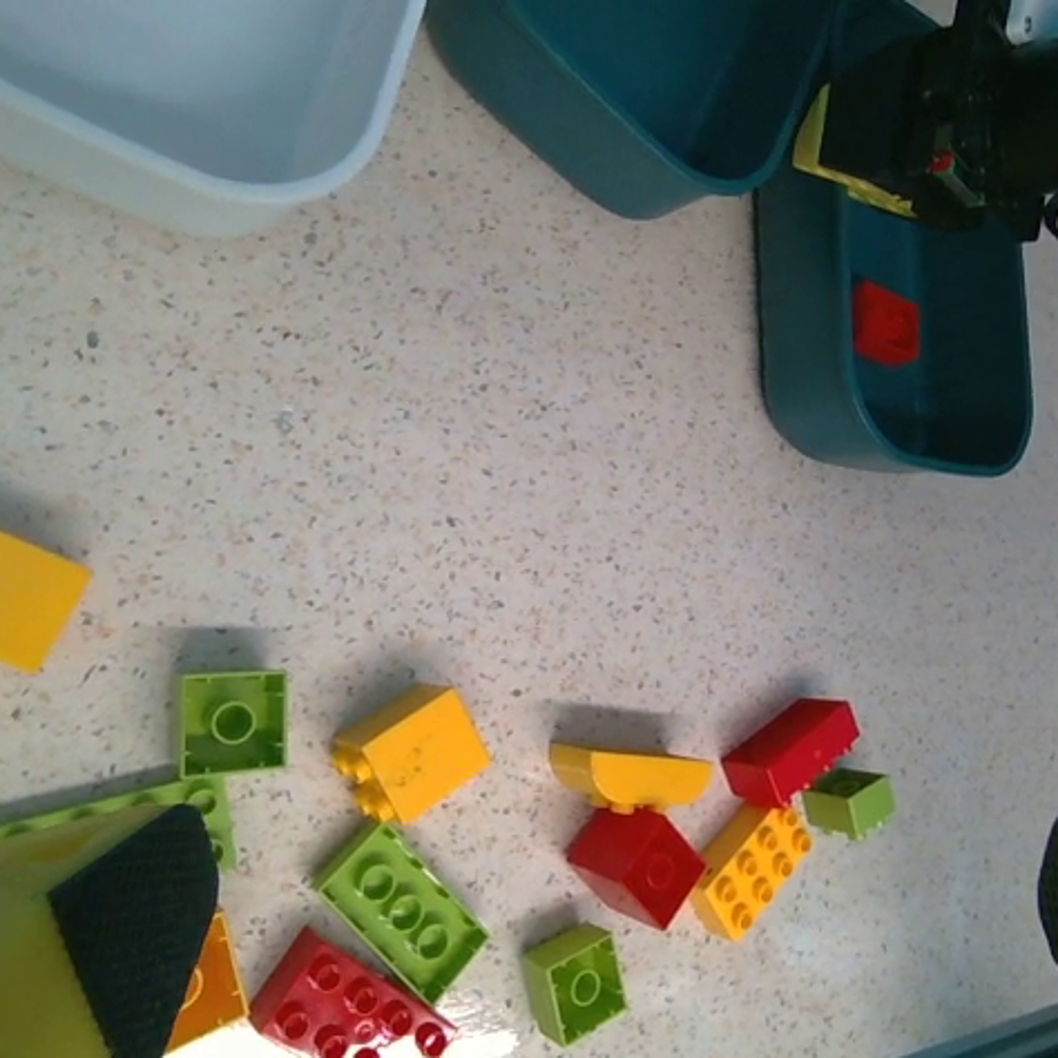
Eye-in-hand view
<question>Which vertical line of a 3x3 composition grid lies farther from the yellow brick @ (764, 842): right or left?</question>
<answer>left</answer>
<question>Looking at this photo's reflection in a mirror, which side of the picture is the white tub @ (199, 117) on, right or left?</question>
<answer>right</answer>
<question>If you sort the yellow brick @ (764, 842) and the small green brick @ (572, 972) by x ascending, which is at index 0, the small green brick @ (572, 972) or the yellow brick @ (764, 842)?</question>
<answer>the small green brick</answer>
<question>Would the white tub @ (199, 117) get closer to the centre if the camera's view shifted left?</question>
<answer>yes</answer>
